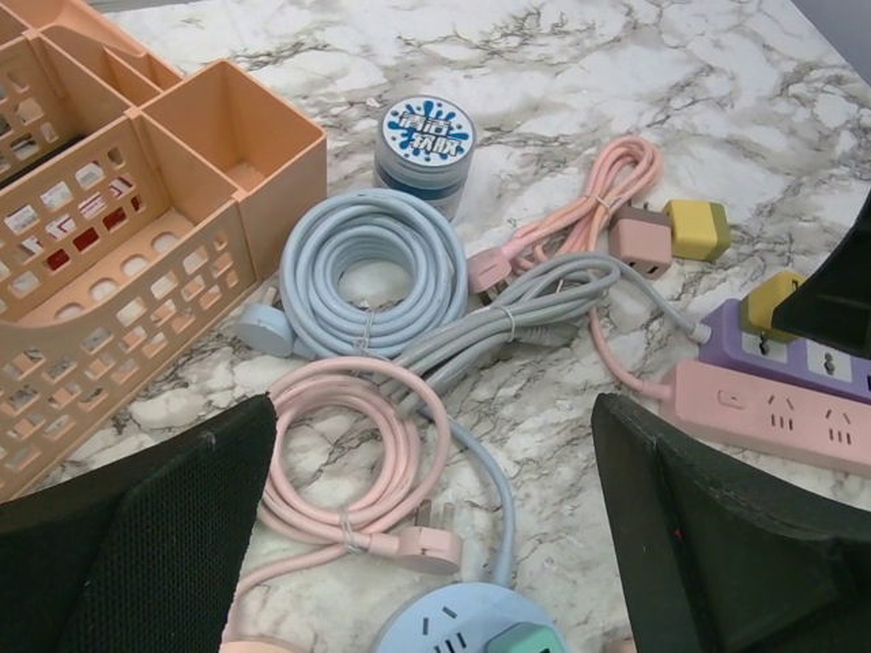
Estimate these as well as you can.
In the image, the sideways direction away from the plug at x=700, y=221 for the gripper is left.
Decreasing the gripper's distance from the pink power strip requires a lateral move to the right.
Along the image's vertical axis, the pink power strip is displaced from the plug in this direction: down.
